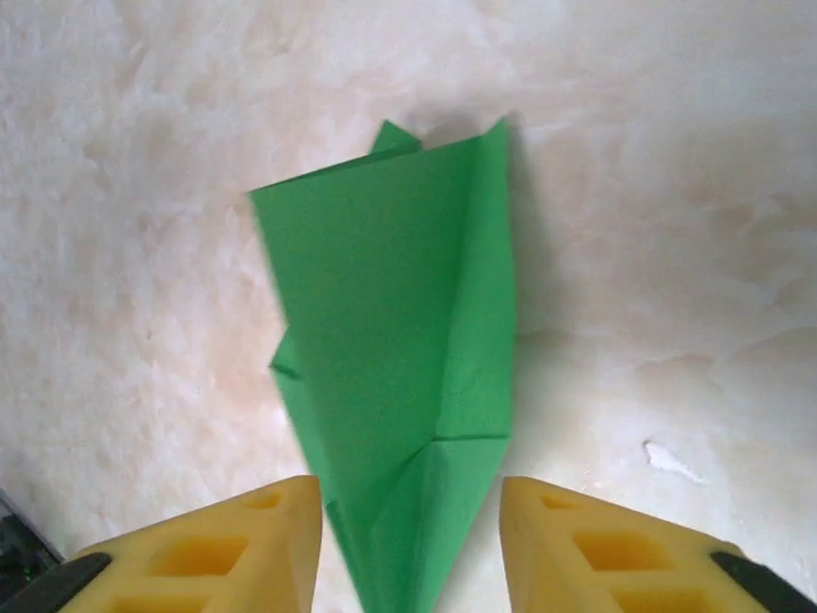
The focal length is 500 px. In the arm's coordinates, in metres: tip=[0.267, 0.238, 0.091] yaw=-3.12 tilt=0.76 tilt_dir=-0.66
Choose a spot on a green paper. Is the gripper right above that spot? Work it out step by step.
Green paper: at (387, 242)
Where the gripper would land: (560, 425)
Offset right in the picture: about -0.040 m
Offset up in the picture: about 0.056 m
Picture right, in the arm's axes = (cos(yaw), sin(yaw)) = (cos(-3.12), sin(-3.12)) = (-1.000, -0.022)
Picture up, in the arm's axes = (-sin(yaw), cos(yaw)) = (0.022, -1.000)
Move = offset right * picture right + offset up * picture up = -0.040 * (-1.000, -0.022) + 0.056 * (0.022, -1.000) = (0.041, -0.055) m
New position = tip + move = (0.267, 0.238) + (0.041, -0.055) = (0.308, 0.183) m
Length of the move = sqrt(0.041^2 + (-0.055)^2) = 0.069 m
Lined up (within 0.02 m)? 0.069 >= 0.02, so no
